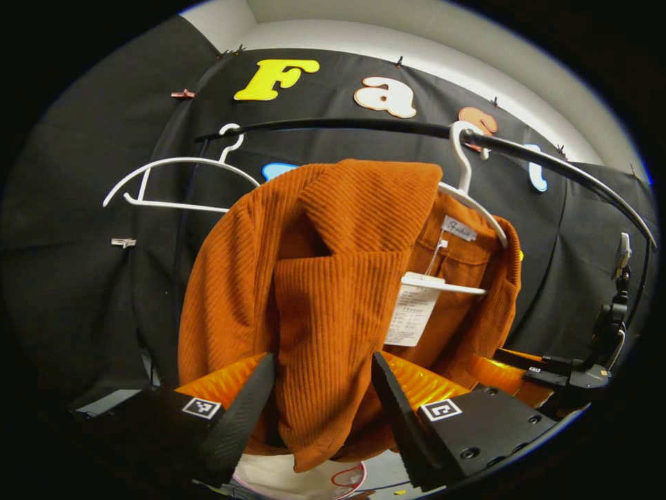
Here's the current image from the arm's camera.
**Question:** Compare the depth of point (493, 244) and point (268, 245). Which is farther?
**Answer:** Point (493, 244)

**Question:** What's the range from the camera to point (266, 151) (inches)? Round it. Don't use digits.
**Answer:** Twenty-six inches

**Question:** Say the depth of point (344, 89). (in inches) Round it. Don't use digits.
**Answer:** Twenty-six inches

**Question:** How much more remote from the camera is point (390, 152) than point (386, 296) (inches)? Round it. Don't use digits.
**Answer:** Twenty-one inches

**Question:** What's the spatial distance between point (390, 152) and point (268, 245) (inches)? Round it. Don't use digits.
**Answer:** Twenty-seven inches

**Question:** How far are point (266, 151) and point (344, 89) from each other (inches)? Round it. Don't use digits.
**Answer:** Seventeen inches

